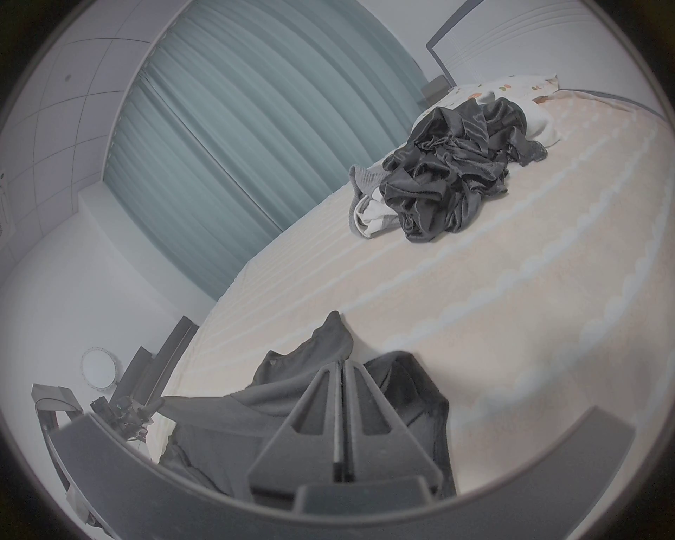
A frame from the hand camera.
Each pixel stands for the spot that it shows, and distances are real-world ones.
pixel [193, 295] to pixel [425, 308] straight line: 2.759 metres
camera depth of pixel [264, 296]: 0.496 metres
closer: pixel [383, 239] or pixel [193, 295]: Pixel [383, 239]
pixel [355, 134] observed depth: 1.158 metres
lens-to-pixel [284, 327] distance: 0.308 metres
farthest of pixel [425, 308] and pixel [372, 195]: Pixel [372, 195]
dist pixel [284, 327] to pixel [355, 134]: 1.422 metres
